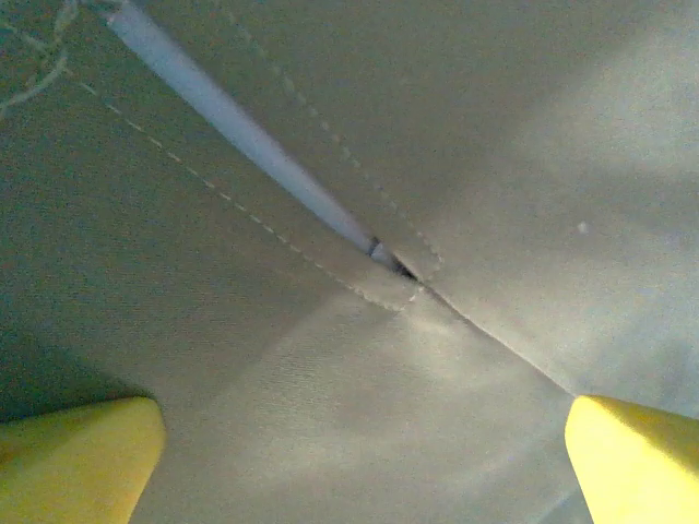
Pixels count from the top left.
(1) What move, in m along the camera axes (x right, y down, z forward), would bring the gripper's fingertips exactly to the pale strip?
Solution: (-0.021, -0.058, -0.018)
